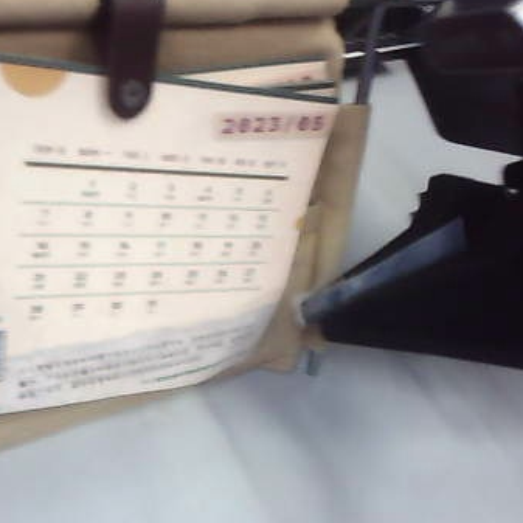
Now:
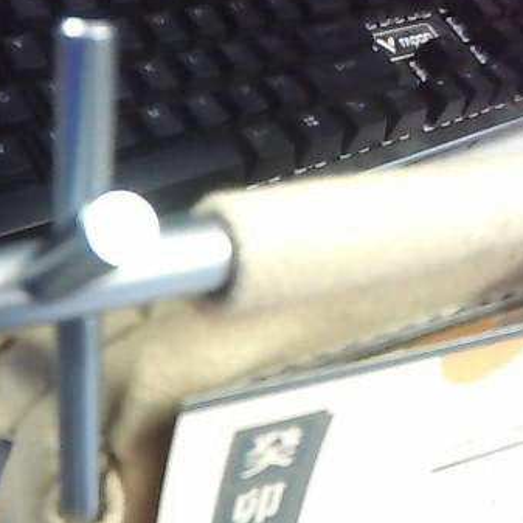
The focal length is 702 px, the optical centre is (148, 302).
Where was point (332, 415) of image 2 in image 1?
moved
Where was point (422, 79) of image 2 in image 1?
hidden
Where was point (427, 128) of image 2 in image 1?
hidden
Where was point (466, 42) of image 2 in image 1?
hidden
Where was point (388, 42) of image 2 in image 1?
hidden
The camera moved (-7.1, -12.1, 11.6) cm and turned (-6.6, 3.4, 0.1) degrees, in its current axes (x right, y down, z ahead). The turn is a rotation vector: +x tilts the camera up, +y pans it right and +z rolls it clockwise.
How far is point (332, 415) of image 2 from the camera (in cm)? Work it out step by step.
Match in image 1: it moved, so can't triangulate
Depth by eye ≈ 9.5 cm
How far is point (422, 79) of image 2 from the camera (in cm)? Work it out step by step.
Match in image 1: hidden, so can't triangulate
Depth by eye ≈ 28.7 cm
